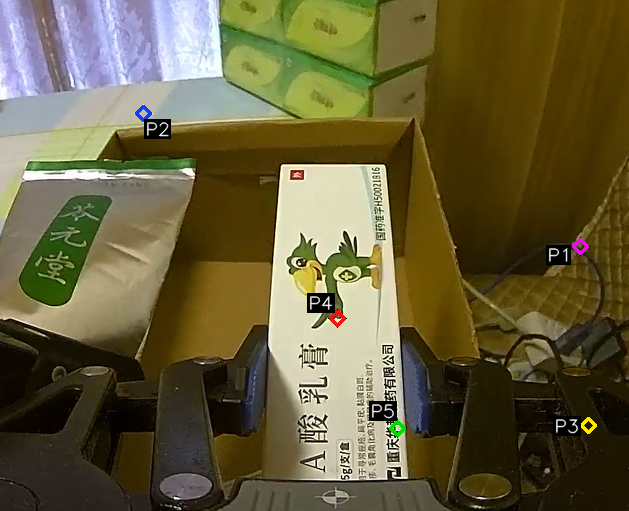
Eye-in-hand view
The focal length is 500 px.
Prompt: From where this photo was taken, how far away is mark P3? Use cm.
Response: roughly 6.7 centimetres

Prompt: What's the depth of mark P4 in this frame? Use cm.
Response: roughly 13.8 centimetres

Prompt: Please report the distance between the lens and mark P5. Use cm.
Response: roughly 12.1 centimetres

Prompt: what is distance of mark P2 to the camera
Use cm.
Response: roughly 60.3 centimetres

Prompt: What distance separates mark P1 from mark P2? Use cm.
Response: roughly 70.2 centimetres

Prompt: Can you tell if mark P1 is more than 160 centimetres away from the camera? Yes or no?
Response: no

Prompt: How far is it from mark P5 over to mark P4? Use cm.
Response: roughly 3.4 centimetres

